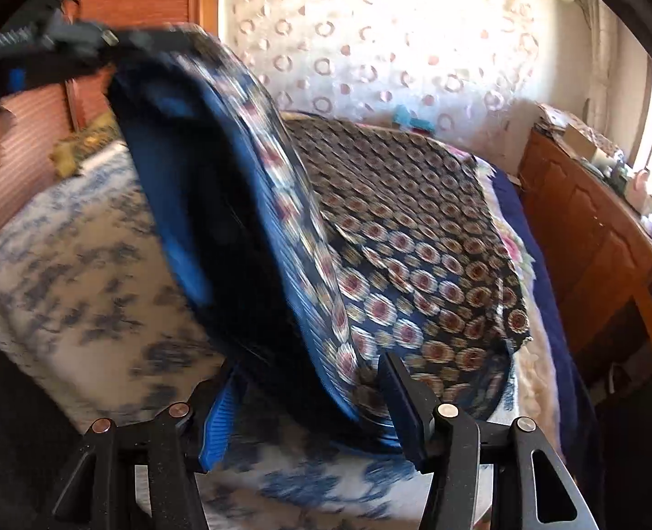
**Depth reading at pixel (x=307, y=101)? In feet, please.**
6.5 ft

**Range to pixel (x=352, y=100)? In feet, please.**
6.2 ft

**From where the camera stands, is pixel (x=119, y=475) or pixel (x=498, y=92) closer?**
pixel (x=119, y=475)

